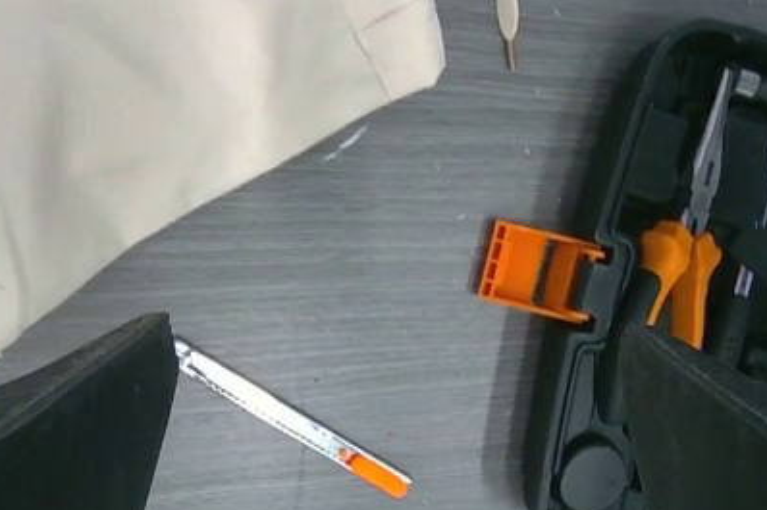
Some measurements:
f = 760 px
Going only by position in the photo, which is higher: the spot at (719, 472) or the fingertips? In the photo, the fingertips appear higher than the spot at (719, 472).
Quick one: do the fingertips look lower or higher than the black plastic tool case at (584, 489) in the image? In the image, the fingertips appear higher than the black plastic tool case at (584, 489).
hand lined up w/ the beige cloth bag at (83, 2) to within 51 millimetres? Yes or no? no
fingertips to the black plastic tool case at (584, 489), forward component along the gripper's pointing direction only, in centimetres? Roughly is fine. For the fingertips to be even with the black plastic tool case at (584, 489), the arm must advance 5 centimetres.
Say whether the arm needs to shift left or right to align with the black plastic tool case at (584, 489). With respect to the fingers, the black plastic tool case at (584, 489) is located on the right.
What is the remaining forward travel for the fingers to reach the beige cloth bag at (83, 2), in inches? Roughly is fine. The forward distance from the fingertips along the tool axis to the beige cloth bag at (83, 2) is 6 inches.
